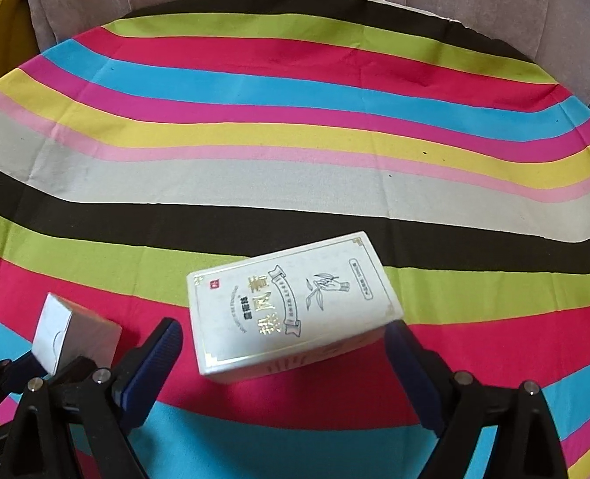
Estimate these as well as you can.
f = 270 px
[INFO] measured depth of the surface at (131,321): 6.1 inches
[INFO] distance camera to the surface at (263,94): 12.0 inches
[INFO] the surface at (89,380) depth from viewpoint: 2.4 inches
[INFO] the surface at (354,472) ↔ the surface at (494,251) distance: 8.0 inches
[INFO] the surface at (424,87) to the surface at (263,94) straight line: 9.5 inches
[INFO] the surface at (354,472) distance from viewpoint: 4.3 inches
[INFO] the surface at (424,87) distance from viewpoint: 12.8 inches
